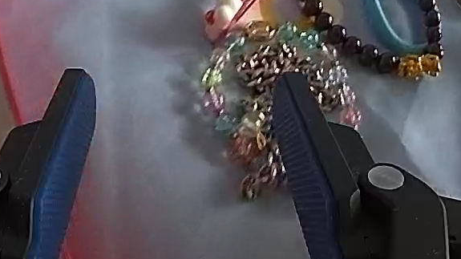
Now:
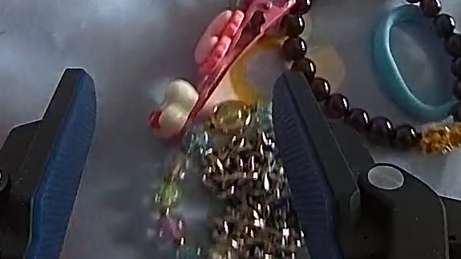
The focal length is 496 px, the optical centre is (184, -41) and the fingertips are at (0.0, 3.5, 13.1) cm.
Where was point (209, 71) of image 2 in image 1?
out of view
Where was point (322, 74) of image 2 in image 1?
[328, 11]
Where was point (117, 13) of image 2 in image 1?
out of view
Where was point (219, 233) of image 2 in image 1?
[249, 108]
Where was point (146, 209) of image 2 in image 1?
[194, 89]
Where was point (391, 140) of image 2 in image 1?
[377, 64]
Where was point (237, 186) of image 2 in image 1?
[263, 78]
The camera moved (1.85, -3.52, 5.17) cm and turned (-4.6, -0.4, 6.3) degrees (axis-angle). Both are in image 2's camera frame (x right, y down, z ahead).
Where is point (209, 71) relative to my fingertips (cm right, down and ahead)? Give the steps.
Same point in image 1: out of view, so can't triangulate
Depth ~ 13.6 cm
Right of the camera = (x - centre x) * depth / focal length = (209 - 184) * 13.6 / 496 = 0.7 cm
Down from the camera = (y - centre y) * depth / focal length = (71 - (-41)) * 13.6 / 496 = 3.1 cm
Offset = (right, down, depth) - fingertips = (0.7, 3.1, 13.6) - (0.0, 3.5, 13.1) = (0.7, -0.4, 0.5) cm
Between the fingers? maybe
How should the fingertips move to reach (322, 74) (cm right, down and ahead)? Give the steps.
Same point in image 1: (328, 11)
Lens distortion: small
With the camera's turn undone = (328, 11) rotated by (4.6, 0.4, -6.3) degrees = (334, -45)
Parallax in y = -45 - 74 = -119 px
Pixels from centre = -45 - (-41) = -4 px
Depth = (focal length * move down - pixels from centre * move ahead) / parallax = (496 * (-3.52) - (-4) * 5.17) / (-119) = (-1745.92 - (-20.68)) / (-119) = -1725.24 / (-119) = 14.5 cm
Right of the camera ~ 4.2 cm
Down from the camera ~ 3.5 cm
Offset = (right, down, depth) - fingertips = (4.2, 3.5, 14.5) - (0.0, 3.5, 13.1) = (4.2, 0.0, 1.4) cm
Between the fingers? maybe
